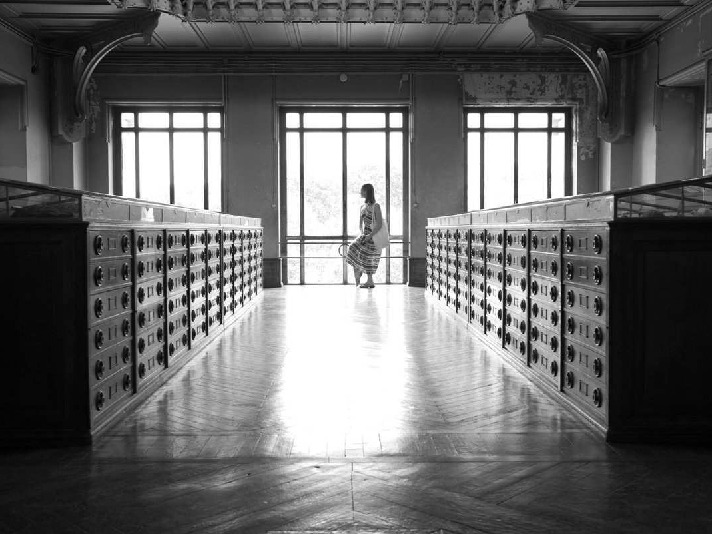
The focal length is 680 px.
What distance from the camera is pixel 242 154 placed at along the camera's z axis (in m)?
14.1

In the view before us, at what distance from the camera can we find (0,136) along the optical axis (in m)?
12.1

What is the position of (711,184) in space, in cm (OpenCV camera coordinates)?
(185, -43, 354)

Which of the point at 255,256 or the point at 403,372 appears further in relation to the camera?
the point at 255,256

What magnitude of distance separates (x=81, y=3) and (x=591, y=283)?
10.1 meters

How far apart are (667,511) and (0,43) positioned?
12131mm

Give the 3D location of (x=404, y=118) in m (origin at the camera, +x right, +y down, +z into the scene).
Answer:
(1.03, -3.16, 14.55)

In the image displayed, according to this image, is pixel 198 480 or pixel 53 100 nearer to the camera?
pixel 198 480

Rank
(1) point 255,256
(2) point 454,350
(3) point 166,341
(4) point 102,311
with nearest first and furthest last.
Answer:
(4) point 102,311 < (3) point 166,341 < (2) point 454,350 < (1) point 255,256

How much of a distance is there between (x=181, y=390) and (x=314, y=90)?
10266 millimetres

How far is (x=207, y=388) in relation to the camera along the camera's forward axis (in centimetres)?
497

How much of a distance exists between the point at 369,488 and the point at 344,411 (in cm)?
134

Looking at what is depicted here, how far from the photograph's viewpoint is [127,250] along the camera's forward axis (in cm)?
431

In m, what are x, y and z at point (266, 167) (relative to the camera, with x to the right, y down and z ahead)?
(-1.86, -2.06, 14.17)

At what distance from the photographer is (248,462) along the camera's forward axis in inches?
129

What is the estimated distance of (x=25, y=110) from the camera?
12247 mm

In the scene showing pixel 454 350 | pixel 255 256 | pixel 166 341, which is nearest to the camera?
pixel 166 341

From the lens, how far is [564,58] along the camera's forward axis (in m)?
13.9

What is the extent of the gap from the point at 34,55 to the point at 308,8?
17.0 ft

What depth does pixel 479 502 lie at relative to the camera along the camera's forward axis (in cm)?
276

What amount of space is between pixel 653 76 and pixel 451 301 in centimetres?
654

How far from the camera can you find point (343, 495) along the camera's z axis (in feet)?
9.29

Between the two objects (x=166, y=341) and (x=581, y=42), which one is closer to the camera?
(x=166, y=341)
